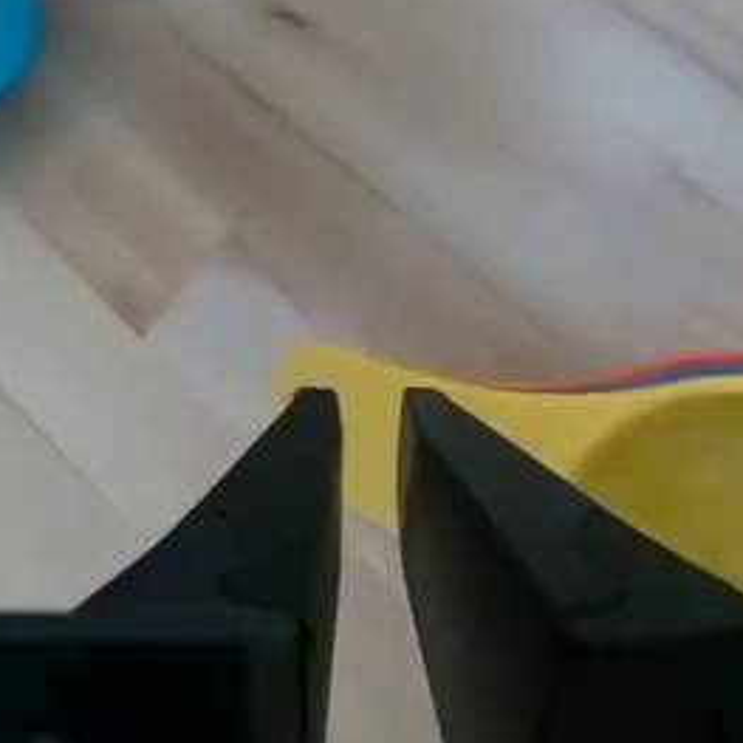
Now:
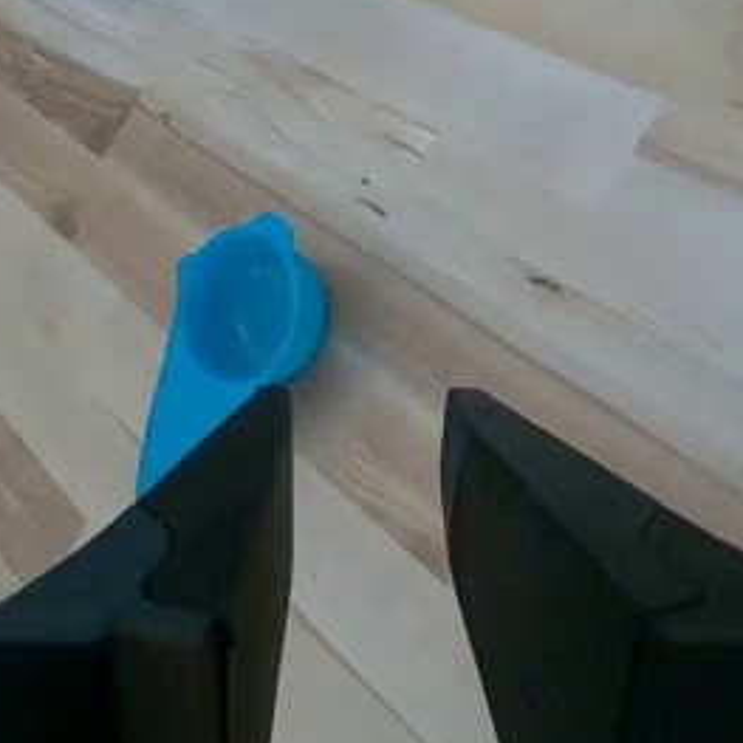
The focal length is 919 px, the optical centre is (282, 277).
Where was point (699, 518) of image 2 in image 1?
[415, 280]
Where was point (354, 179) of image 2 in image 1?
out of view
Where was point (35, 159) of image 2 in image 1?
out of view
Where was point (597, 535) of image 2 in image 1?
on the gripper
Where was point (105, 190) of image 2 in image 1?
out of view
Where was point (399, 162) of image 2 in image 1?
out of view
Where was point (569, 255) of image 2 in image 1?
out of view
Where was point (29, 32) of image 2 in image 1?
out of view
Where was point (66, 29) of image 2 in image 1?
out of view
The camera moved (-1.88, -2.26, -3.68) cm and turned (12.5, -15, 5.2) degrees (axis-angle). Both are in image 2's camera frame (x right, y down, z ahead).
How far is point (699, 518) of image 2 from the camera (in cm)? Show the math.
Same point in image 1: (415, 280)
Lens distortion: small
Corrected for the turn = (415, 280) rotated by (-12.5, 15, -5.2) degrees = (693, 468)
Parallax in y = 468 - 518 = -50 px
Pixels from centre = 468 - 277 = 191 px
Depth = (focal length * move down - pixels from centre * move ahead) / parallax = (919 * (-2.26) - 191 * (-3.68)) / (-50) = (-2076.94 - (-702.88)) / (-50) = -1374.06 / (-50) = 27.5 cm
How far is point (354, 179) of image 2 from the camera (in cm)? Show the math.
Same point in image 1: out of view, so can't triangulate
Estimated depth ~ 37.2 cm
